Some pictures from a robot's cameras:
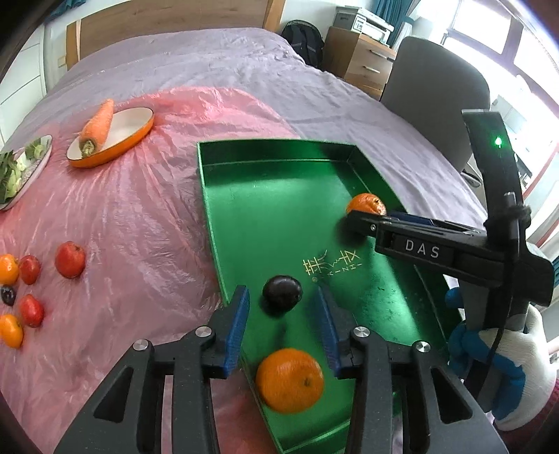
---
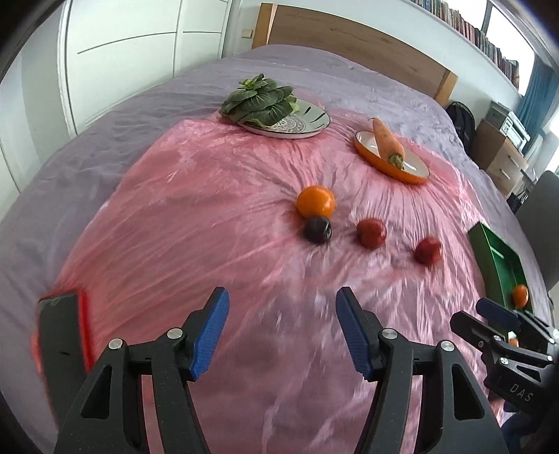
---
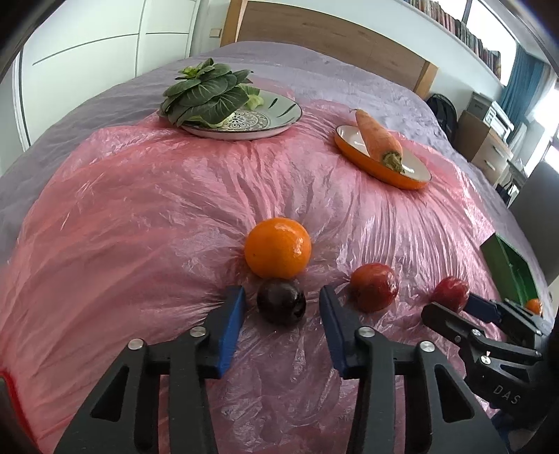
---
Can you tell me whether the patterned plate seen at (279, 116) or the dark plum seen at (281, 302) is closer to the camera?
The dark plum.
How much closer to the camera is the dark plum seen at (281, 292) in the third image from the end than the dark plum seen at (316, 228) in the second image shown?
2.1 inches.
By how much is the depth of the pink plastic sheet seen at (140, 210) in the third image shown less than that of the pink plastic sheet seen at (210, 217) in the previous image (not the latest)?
2.5 inches.
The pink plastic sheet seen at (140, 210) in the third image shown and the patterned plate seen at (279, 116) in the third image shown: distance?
10.3 inches.
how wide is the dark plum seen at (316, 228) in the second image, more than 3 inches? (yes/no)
No.
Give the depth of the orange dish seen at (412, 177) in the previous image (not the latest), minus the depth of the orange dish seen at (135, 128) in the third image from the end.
2.4 inches.
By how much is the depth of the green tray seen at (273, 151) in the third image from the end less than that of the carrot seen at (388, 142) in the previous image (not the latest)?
3.3 inches.
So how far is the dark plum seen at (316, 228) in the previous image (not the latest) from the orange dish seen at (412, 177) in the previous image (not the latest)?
9.6 inches.
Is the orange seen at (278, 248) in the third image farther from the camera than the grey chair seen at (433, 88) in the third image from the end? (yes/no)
No.
